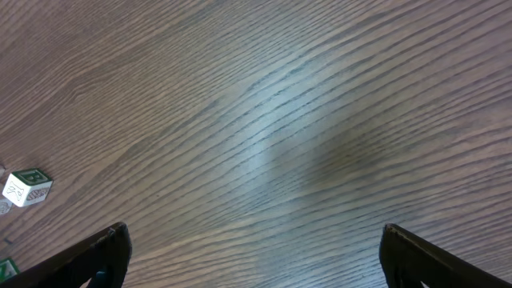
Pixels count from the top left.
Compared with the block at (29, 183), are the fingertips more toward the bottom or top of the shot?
The fingertips are nearer the bottom of the shot than the block at (29, 183).

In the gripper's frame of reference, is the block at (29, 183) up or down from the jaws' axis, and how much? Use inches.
You'd move 3.7 in down.

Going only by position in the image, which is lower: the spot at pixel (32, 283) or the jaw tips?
The spot at pixel (32, 283) is lower in the image.

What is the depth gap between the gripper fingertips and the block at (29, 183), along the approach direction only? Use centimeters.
I'd say 17.4 cm.

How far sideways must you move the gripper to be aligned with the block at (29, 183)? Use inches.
Roughly 10.2 in to the left.

